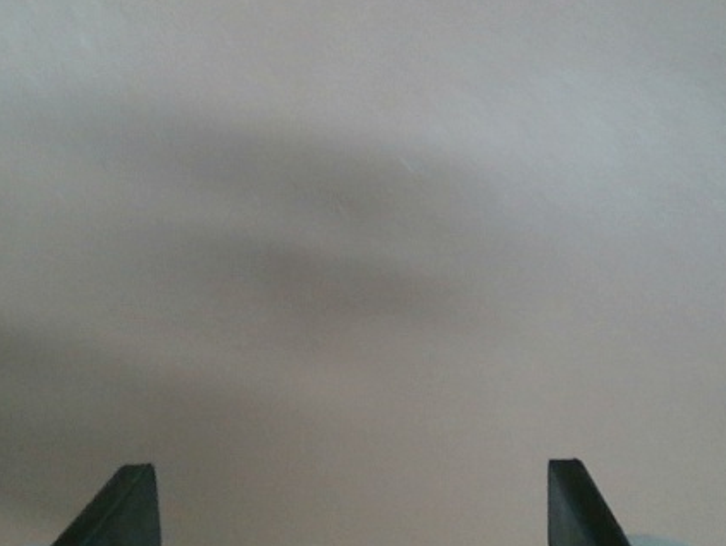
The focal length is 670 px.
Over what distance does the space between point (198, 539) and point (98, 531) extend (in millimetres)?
412

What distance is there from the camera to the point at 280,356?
0.467 meters

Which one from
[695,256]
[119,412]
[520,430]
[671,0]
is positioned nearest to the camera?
[671,0]

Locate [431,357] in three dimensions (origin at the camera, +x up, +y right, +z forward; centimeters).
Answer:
(-5.7, 4.7, 45.0)

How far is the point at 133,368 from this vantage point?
0.485 metres

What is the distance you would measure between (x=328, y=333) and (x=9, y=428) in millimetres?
254

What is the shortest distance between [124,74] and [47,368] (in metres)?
0.219

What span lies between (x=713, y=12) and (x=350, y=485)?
389 mm

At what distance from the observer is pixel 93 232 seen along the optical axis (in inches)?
18.50

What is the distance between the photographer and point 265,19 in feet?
1.388

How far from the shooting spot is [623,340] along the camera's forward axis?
42.8 centimetres

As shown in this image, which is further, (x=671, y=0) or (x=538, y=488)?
(x=538, y=488)

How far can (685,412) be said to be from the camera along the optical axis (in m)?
0.431

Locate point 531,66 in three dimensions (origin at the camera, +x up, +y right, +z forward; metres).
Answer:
(0.130, 0.105, 0.403)

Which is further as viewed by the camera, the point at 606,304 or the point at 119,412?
the point at 119,412

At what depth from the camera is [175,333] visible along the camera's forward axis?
0.475 meters

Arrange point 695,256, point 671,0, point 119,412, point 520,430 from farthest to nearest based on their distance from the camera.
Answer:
point 119,412 → point 520,430 → point 695,256 → point 671,0

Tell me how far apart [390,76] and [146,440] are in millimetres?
310

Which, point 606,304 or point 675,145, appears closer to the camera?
point 675,145

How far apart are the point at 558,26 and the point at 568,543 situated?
0.344 m

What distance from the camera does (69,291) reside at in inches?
18.96

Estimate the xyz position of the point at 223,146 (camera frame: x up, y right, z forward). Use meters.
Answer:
(0.084, -0.092, 0.444)

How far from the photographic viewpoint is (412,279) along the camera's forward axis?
44.2 cm
